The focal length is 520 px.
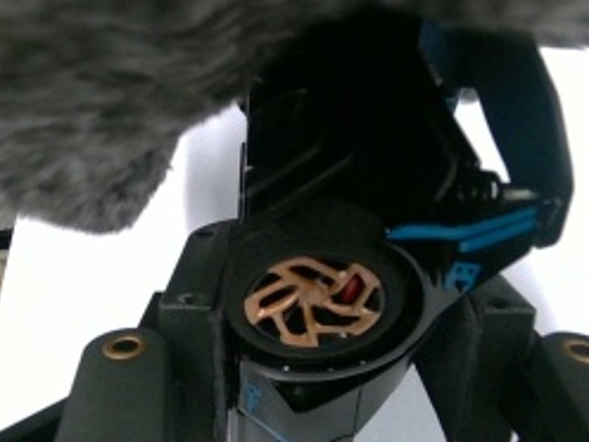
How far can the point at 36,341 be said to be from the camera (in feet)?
0.622

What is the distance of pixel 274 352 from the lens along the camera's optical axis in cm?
7.3

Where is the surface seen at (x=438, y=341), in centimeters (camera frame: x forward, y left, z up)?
(8.4, -2.3, -1.9)

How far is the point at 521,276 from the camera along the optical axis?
0.706 feet

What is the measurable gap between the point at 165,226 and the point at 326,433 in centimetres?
15.3

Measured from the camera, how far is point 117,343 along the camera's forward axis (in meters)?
0.068

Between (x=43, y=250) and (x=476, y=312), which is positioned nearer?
(x=476, y=312)

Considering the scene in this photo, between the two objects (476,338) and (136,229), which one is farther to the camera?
(136,229)

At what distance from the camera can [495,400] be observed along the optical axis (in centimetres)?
7.6

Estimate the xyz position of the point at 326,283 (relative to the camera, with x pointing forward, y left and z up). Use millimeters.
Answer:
(74, -5, -9)

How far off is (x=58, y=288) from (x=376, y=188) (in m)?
0.171

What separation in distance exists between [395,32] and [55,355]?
17.2cm

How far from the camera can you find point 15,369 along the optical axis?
18.3 cm

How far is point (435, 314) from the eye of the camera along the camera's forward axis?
0.242 ft

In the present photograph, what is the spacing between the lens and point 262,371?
0.076m

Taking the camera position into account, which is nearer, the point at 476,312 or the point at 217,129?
the point at 476,312

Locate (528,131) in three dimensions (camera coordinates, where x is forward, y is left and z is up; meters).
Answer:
(0.067, -0.030, 0.011)

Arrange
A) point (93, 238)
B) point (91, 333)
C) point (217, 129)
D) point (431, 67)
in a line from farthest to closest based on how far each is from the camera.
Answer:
1. point (217, 129)
2. point (93, 238)
3. point (91, 333)
4. point (431, 67)

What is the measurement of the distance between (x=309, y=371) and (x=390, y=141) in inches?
1.34

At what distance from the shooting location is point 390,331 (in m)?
0.073

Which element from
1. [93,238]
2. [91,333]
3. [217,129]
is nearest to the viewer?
[91,333]

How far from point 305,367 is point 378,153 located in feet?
0.104
